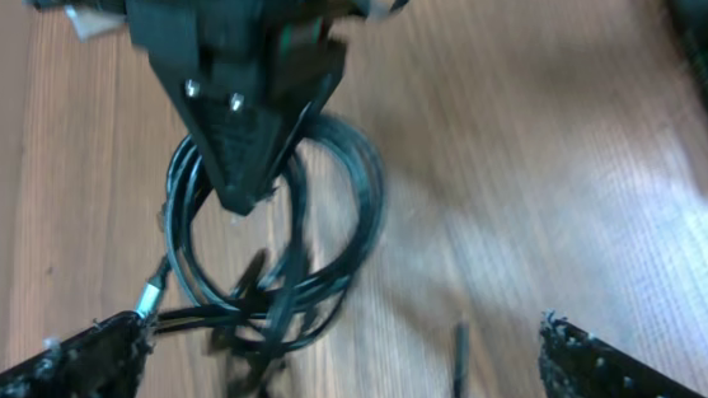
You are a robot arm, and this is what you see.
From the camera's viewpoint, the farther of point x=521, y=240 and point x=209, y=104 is point x=521, y=240.
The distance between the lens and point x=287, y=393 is 368 mm.
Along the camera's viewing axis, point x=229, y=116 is 168 mm out.
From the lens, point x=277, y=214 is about 403 mm away.
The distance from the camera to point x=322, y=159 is 398 mm.
